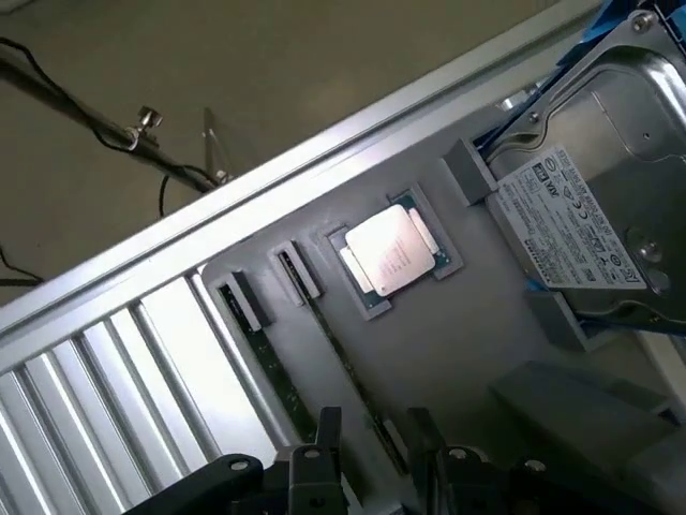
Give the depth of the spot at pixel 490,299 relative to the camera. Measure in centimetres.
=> roughly 24.7 centimetres
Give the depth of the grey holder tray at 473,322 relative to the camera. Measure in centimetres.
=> roughly 24.6 centimetres
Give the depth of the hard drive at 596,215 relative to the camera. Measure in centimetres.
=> roughly 15.5 centimetres
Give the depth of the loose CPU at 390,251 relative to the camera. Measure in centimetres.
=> roughly 23.5 centimetres
